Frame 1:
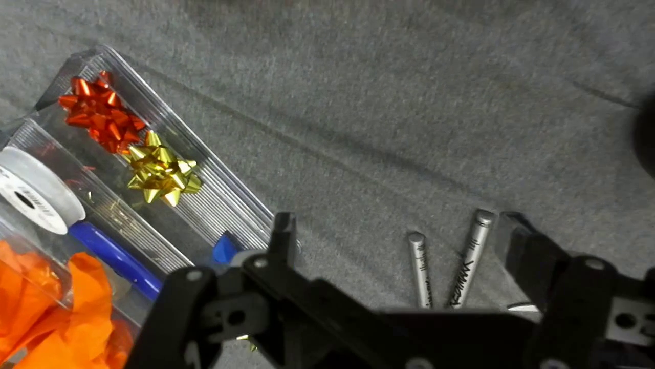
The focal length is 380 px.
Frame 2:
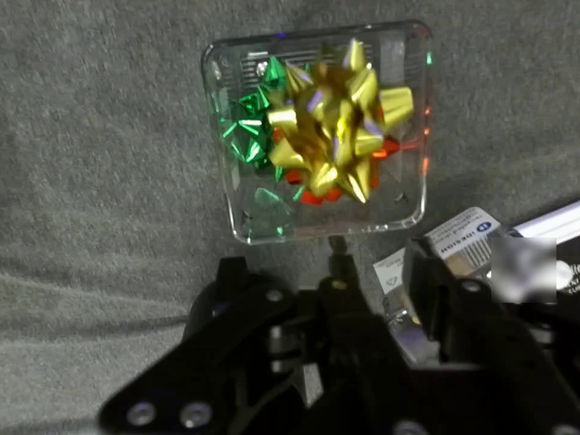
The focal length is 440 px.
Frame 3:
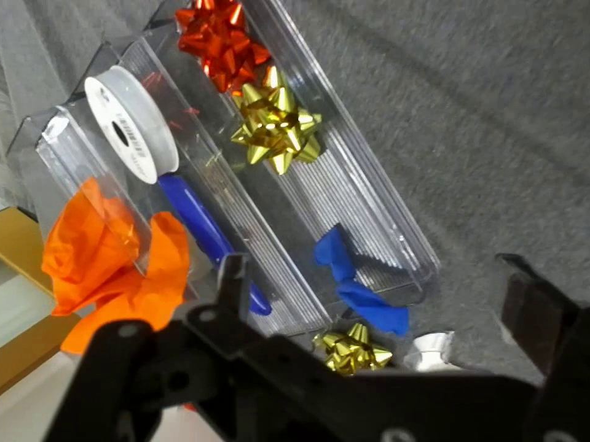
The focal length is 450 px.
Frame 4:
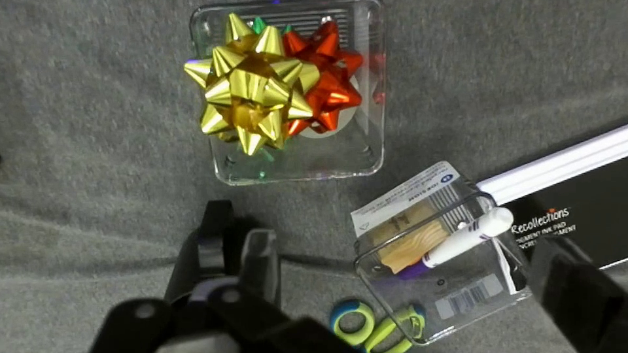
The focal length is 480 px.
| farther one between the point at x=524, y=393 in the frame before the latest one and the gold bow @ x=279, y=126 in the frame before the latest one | The gold bow @ x=279, y=126 in the frame before the latest one. |
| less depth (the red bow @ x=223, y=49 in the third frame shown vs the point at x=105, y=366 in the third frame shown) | The point at x=105, y=366 in the third frame shown. |
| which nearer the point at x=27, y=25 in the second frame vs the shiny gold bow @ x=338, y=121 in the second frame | The shiny gold bow @ x=338, y=121 in the second frame. |
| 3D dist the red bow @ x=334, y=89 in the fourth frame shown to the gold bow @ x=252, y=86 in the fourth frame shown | 2.0 inches. |
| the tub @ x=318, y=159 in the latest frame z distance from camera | 12.3 inches. |
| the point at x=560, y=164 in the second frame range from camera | 11.9 inches. |
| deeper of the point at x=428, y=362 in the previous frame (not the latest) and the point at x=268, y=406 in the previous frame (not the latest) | The point at x=428, y=362 in the previous frame (not the latest). |
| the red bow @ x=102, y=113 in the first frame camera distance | 12.4 inches. |
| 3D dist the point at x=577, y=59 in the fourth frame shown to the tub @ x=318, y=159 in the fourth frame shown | 7.9 inches. |
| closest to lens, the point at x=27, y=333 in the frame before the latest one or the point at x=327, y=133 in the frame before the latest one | The point at x=327, y=133 in the frame before the latest one. |
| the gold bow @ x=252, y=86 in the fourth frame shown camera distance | 9.7 inches. |
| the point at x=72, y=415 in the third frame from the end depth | 15.7 inches. |
